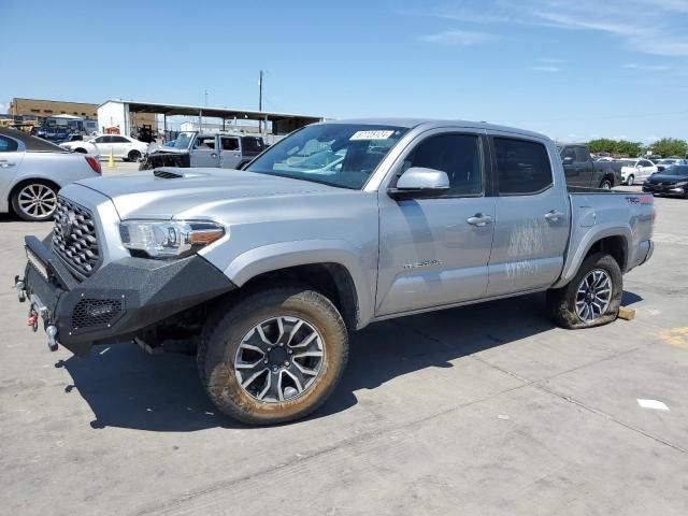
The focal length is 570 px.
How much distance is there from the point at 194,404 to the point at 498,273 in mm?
2400

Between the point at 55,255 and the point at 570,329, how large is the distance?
4.45 meters

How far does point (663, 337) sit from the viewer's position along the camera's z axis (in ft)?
17.7

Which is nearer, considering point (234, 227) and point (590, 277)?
point (234, 227)

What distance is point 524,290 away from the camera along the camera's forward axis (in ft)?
15.4

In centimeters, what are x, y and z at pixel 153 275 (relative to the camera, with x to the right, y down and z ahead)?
(-92, 9, 274)

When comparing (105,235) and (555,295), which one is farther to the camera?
(555,295)

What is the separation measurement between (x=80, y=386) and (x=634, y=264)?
523 cm

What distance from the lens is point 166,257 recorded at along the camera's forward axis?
9.37 feet

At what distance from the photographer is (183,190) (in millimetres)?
3127

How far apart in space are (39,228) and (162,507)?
788 cm

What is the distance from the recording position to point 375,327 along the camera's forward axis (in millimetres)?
5227

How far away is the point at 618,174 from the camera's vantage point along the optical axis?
21.9 metres

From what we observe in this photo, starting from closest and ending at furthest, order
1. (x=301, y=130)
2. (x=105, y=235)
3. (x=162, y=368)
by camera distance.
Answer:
(x=105, y=235)
(x=162, y=368)
(x=301, y=130)

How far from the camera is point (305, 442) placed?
10.4 ft

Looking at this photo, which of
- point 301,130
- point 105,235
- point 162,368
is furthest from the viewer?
point 301,130

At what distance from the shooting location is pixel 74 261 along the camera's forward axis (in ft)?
10.5

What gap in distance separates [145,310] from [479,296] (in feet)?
8.36

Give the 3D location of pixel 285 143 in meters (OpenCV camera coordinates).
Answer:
(-0.49, -0.96, 4.72)

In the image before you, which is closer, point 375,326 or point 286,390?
point 286,390

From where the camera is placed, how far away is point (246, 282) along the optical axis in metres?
3.10

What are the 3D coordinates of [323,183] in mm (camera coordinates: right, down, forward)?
(-139, -495, 3746)

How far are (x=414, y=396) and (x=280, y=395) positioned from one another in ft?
3.27
